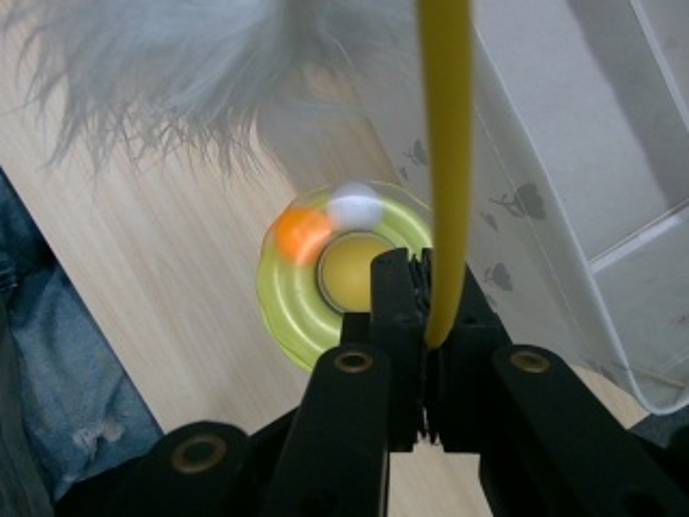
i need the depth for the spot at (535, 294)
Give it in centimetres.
25.3 centimetres.
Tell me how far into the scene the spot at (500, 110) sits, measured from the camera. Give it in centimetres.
20.3 centimetres.
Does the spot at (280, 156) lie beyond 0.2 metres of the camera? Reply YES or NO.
YES.
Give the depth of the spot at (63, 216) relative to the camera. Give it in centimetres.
36.6 centimetres.
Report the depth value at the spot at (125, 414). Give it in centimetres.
39.7 centimetres.
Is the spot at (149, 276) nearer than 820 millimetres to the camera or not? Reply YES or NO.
YES.
